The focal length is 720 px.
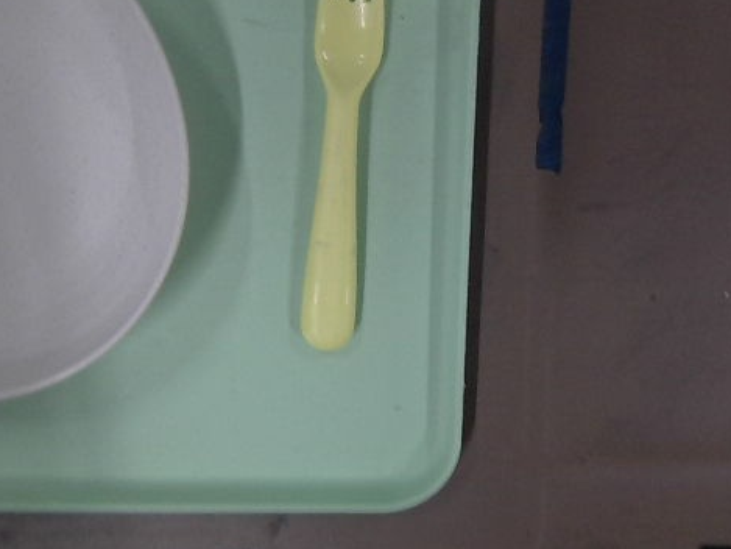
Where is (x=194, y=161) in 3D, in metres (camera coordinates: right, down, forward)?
(-0.067, -0.044, 0.291)

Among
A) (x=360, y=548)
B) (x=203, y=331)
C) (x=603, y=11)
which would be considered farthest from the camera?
(x=360, y=548)

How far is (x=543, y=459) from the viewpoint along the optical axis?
1.035 feet

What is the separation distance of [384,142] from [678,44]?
11.9cm

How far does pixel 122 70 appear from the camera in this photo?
27.9cm

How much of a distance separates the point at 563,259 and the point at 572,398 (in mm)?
62

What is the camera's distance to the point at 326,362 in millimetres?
309

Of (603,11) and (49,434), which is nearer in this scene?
(603,11)

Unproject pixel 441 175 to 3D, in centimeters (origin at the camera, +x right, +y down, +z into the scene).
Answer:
(3.0, -3.9, 28.6)

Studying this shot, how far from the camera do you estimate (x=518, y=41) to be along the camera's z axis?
27.5 cm

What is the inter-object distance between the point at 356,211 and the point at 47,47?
0.423 feet

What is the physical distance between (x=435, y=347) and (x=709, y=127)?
140 mm

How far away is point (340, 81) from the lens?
27.6cm

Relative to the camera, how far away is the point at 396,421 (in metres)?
0.313

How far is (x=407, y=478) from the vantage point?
31.9cm

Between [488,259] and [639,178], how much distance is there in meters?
0.068

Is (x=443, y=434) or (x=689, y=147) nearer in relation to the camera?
(x=689, y=147)

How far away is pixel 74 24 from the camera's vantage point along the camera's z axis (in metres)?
0.278

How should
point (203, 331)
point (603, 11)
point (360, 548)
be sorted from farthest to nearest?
1. point (360, 548)
2. point (203, 331)
3. point (603, 11)

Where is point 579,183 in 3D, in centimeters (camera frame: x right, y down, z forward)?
(8.6, -3.7, 28.7)

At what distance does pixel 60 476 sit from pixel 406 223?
0.190 meters

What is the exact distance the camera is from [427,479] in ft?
1.029

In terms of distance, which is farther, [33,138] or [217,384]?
[217,384]
